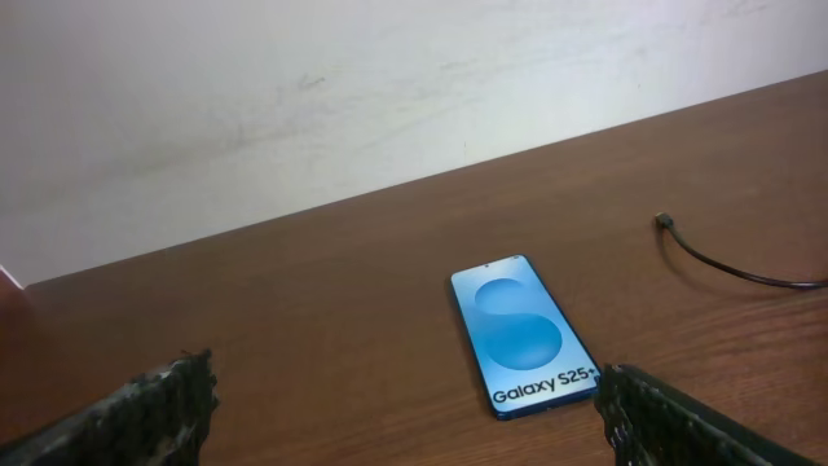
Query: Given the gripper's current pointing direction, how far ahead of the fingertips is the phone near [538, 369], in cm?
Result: About 15.1 cm.
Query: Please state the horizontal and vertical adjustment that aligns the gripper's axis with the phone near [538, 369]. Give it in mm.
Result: The in-plane displacement from the gripper axis to the phone near [538, 369] amounts to 87 mm to the right and 141 mm down.
